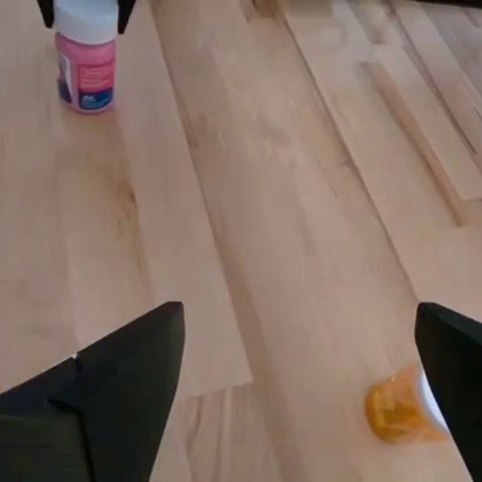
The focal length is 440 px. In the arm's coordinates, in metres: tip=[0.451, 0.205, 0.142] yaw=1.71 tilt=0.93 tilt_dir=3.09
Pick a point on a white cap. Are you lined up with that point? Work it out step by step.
White cap: pixel (82, 24)
Going straight down, the gripper lands at: (217, 419)
Gap right in the picture: about -0.106 m
Gap up in the picture: about 0.205 m
Picture right, in the arm's axes = (cos(yaw), sin(yaw)) = (cos(1.71), sin(1.71)) = (-0.139, 0.990)
Picture up, in the arm's axes = (-sin(yaw), cos(yaw)) = (-0.990, -0.139)
Move = gap right * picture right + gap up * picture up = -0.106 * (-0.139, 0.990) + 0.205 * (-0.990, -0.139) = (-0.188, -0.133) m
Target = tip + move = (0.451, 0.205) + (-0.188, -0.133) = (0.263, 0.072) m
Distance to move = sqrt((-0.188)^2 + (-0.133)^2) = 0.230 m
Lined up (within 0.02 m)? 0.230 >= 0.02, so no
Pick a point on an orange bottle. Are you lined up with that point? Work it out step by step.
Orange bottle: pixel (403, 413)
Going straight down, the gripper lands at: (217, 419)
Gap right in the picture: about 0.093 m
Gap up in the picture: about 0.001 m
Picture right, in the arm's axes = (cos(yaw), sin(yaw)) = (cos(1.71), sin(1.71)) = (-0.139, 0.990)
Picture up, in the arm's axes = (-sin(yaw), cos(yaw)) = (-0.990, -0.139)
Move = gap right * picture right + gap up * picture up = 0.093 * (-0.139, 0.990) + 0.001 * (-0.990, -0.139) = (-0.014, 0.092) m
Target = tip + move = (0.451, 0.205) + (-0.014, 0.092) = (0.437, 0.297) m
Distance to move = sqrt((-0.014)^2 + 0.092^2) = 0.093 m
Lined up (within 0.02 m)? 0.093 >= 0.02, so no
